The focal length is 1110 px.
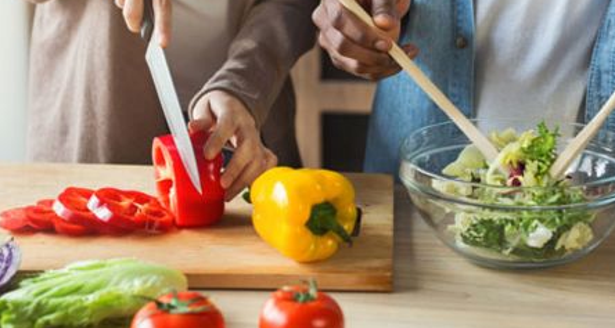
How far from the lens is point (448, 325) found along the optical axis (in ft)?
4.72

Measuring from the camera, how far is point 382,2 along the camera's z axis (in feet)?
5.87

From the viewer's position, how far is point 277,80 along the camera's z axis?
210 cm

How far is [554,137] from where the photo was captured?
1.60m

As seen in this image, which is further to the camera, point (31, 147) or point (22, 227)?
point (31, 147)

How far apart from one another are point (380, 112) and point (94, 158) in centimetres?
58

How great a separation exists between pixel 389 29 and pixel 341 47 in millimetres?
83

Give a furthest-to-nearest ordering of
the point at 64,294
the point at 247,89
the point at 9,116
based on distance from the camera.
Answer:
the point at 9,116
the point at 247,89
the point at 64,294

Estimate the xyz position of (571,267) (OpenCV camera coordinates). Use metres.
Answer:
(0.39, 0.15, 1.61)

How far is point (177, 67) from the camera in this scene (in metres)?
2.26

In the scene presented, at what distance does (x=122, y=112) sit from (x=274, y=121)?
323 mm

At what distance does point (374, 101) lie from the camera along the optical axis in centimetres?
223

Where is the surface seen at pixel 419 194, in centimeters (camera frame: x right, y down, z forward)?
(16, 4, 163)

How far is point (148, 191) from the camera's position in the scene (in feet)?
6.28

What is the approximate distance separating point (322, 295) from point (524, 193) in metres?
0.36

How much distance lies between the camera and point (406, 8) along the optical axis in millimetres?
1999

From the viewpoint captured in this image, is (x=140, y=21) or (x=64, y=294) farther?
(x=140, y=21)

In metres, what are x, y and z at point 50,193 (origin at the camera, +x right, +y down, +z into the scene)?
(-0.44, 0.05, 1.91)

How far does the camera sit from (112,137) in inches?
87.6

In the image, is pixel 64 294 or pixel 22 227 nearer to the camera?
pixel 64 294

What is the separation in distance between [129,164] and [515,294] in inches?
40.5

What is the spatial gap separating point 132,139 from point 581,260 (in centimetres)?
100

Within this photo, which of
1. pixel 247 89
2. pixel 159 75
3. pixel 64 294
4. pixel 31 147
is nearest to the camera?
pixel 64 294
